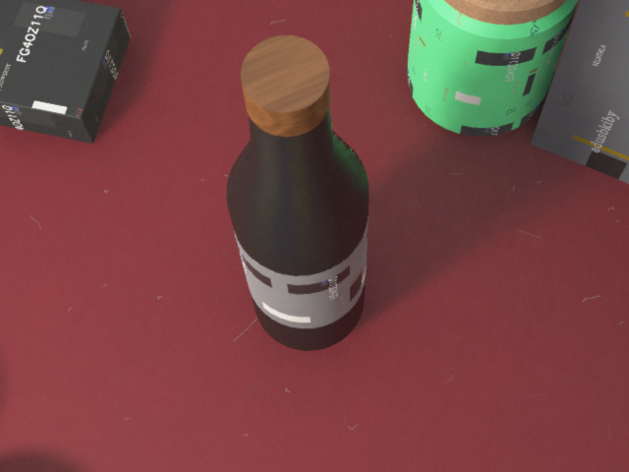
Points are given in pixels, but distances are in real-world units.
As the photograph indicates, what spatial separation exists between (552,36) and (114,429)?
0.978 ft

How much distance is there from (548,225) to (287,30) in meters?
0.20

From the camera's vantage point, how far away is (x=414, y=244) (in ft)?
1.88

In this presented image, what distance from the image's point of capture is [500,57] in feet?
1.68

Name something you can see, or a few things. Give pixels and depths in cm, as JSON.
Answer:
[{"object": "bottle", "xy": [298, 200], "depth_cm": 39.8}]

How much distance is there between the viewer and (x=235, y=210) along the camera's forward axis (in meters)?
0.42

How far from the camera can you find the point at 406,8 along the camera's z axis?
63.1cm

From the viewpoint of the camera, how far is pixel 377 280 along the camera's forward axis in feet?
1.85

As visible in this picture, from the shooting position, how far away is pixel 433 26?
517mm

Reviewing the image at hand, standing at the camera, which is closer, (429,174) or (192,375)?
(192,375)

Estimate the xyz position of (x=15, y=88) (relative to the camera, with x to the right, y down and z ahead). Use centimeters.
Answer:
(-16.8, -8.3, 58.1)

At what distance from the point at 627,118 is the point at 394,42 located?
156 millimetres

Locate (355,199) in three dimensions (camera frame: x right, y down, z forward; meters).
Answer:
(0.016, -0.015, 0.419)

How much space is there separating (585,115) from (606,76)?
0.04 meters

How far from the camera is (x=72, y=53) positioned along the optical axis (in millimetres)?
589

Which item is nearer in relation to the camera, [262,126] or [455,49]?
[262,126]

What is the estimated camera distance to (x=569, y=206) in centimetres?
57.8

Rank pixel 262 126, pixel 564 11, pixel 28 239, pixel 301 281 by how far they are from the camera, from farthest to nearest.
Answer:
1. pixel 28 239
2. pixel 564 11
3. pixel 301 281
4. pixel 262 126
